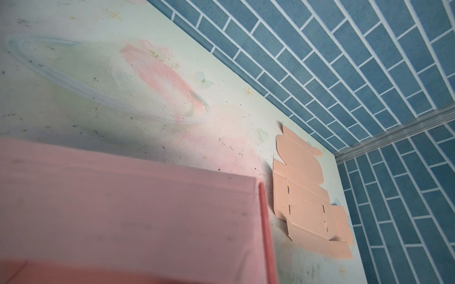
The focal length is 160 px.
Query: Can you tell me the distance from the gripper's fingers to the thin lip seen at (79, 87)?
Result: 0.277 metres
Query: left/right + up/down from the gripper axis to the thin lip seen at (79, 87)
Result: 0.207 metres to the left, then 0.059 metres up
